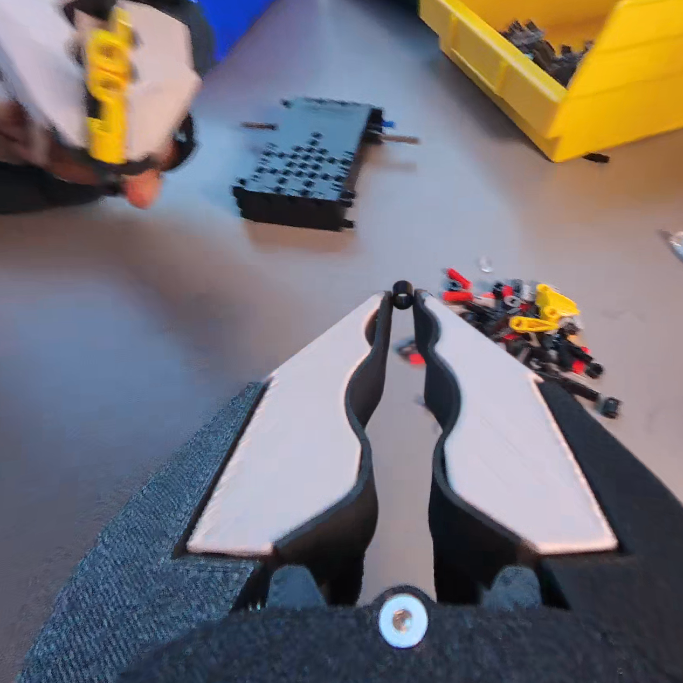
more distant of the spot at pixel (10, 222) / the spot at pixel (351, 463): spot at pixel (10, 222)
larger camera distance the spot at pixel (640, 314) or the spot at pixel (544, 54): spot at pixel (544, 54)
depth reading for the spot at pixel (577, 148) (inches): 11.1
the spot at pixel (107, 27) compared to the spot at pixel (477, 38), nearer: spot at pixel (107, 27)
